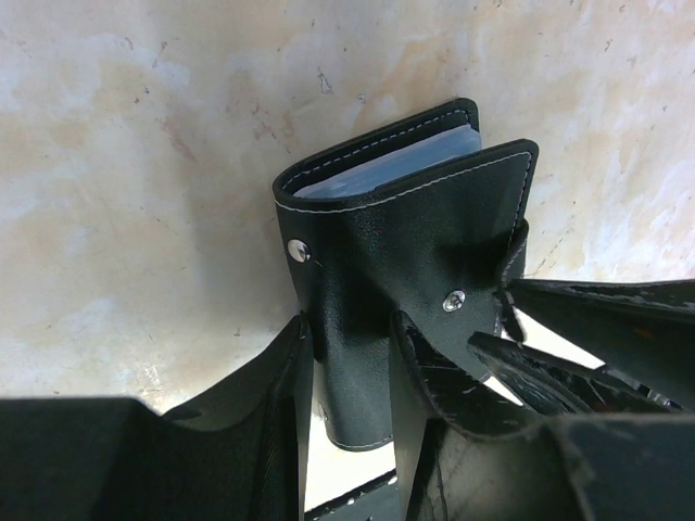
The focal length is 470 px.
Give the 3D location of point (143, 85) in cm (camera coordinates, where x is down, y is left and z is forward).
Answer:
(-3.7, 4.3, 10.0)

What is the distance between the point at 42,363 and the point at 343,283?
0.079 metres

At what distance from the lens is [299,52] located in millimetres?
112

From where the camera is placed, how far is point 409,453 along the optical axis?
3.78 inches

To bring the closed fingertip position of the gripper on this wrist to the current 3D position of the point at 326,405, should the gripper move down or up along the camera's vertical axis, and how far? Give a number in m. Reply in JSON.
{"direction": "down", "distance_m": 0.030}

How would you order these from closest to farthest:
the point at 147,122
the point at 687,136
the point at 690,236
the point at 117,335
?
the point at 147,122 → the point at 117,335 → the point at 687,136 → the point at 690,236

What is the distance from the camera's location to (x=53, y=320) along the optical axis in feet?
0.372

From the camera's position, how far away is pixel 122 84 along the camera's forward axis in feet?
0.320

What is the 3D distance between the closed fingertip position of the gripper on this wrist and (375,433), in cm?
5.0

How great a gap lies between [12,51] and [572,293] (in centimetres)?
14.4

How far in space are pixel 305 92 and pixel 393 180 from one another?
0.104ft

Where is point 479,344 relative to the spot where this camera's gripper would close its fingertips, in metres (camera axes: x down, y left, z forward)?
(0.009, -0.044, 0.010)

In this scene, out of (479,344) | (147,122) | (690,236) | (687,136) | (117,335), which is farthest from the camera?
(690,236)

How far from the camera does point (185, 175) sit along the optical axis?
0.370 ft

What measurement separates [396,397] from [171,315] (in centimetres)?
6.5

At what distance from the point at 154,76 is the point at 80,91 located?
0.58 inches

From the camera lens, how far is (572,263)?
0.704ft

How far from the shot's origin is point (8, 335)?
0.110m

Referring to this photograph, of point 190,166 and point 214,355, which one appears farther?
point 214,355

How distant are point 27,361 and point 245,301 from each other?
0.183 ft

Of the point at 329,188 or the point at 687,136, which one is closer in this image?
the point at 329,188

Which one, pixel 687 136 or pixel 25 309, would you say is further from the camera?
pixel 687 136

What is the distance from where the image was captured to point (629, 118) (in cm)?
18.6

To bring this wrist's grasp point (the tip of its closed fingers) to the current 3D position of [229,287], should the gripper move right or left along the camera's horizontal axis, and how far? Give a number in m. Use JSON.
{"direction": "left", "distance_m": 0.034}

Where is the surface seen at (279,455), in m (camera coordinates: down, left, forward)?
(0.034, 0.012, 0.081)

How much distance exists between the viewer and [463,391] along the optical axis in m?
0.083

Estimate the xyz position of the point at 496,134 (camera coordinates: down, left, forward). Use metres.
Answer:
(-0.042, -0.049, 0.155)
